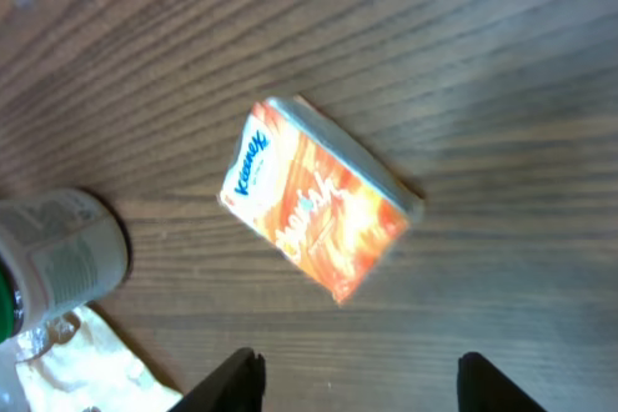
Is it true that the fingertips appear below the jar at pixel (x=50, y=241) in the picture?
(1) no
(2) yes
2

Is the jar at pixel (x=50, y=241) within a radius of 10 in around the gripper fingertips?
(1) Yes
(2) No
1

